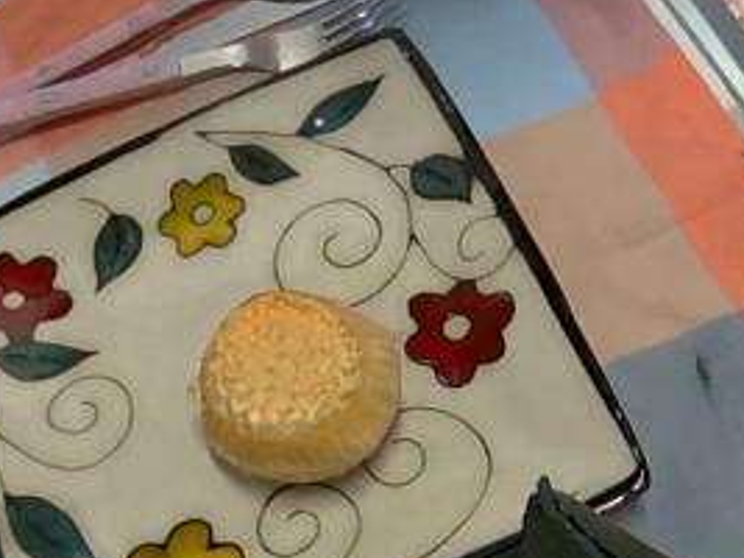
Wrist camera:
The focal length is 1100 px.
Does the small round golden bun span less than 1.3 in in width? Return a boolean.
False

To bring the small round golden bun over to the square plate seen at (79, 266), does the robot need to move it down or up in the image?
Up.

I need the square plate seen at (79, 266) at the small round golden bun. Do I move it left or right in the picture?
Right.

